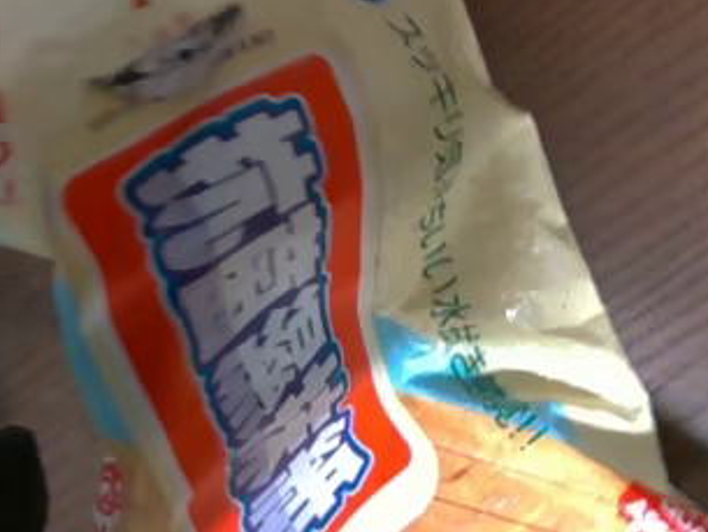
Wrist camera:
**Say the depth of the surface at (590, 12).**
Close to 153mm.

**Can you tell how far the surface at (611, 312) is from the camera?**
The surface at (611, 312) sits about 160mm away.

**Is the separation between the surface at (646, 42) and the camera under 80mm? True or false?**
False

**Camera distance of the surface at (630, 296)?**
The surface at (630, 296) sits about 160mm away.

